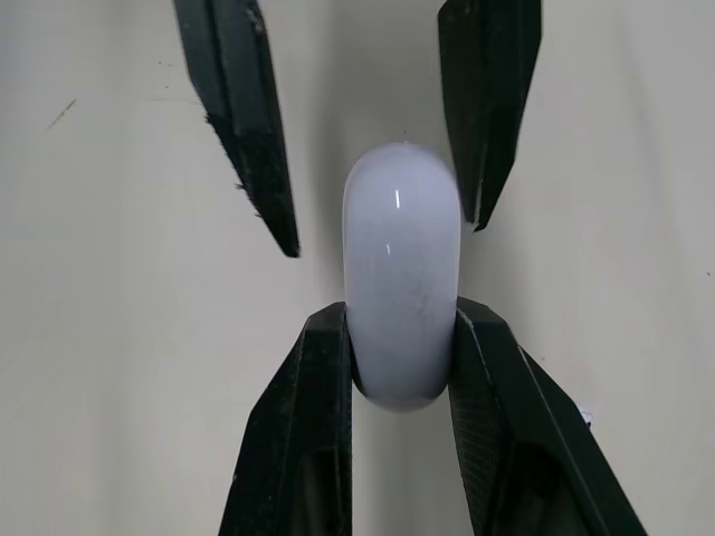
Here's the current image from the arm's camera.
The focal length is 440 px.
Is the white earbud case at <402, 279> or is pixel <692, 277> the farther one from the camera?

pixel <692, 277>

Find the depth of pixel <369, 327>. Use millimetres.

77

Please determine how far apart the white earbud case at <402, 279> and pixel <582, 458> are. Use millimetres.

36

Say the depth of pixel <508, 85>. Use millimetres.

85

